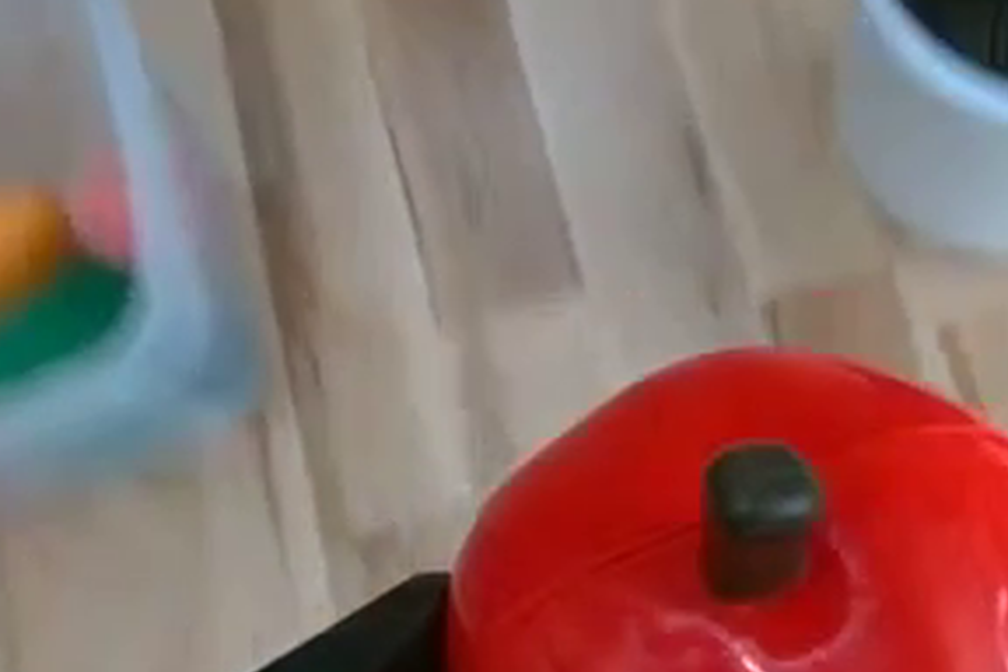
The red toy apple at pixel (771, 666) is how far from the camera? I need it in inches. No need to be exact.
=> 3
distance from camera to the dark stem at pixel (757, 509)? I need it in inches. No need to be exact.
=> 3
